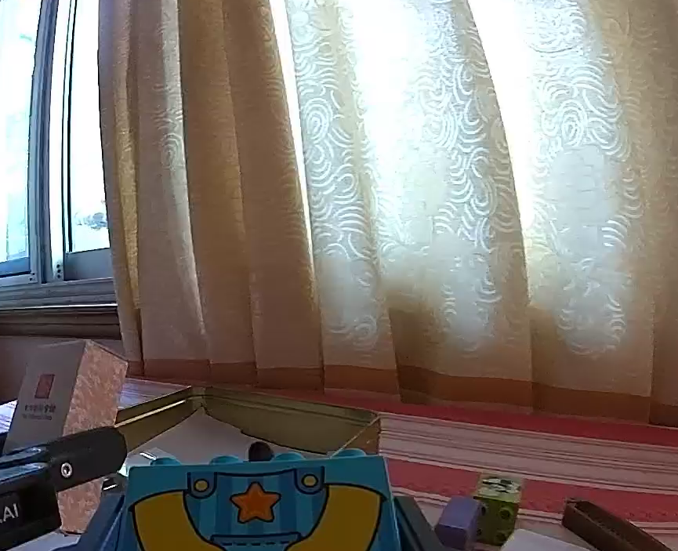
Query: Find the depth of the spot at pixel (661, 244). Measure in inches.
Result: The camera is 18.3 in from the spot at pixel (661, 244).
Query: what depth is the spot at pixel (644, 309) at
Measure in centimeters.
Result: 45.7 cm.
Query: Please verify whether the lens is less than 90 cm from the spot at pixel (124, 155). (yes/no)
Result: Yes.
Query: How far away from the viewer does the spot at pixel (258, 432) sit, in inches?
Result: Looks like 16.4 in.
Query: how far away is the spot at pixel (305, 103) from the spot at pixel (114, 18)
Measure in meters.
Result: Around 0.397 m, point to point.
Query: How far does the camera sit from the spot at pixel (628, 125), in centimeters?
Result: It's 44.6 cm away.
